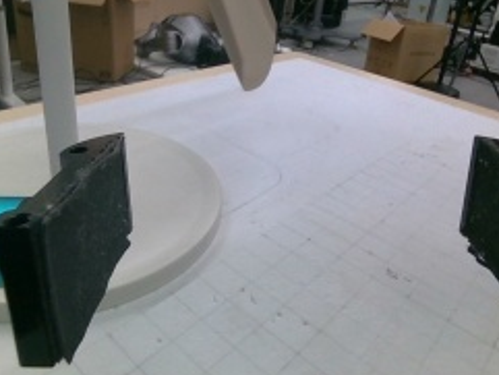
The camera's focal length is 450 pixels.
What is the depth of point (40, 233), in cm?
6.3
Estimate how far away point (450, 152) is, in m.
0.461
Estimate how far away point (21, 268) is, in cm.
6.3
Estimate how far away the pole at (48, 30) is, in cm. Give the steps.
Physical size ≈ 1.9 cm
Endpoints: (33, 32), (68, 29)
Size in pixels = √((68 − 33)² + (32 − 29)²) = 35 px
Depth = focal length × physical size / size in pixels = 450 × 1.9 / 35 = 24.4 cm
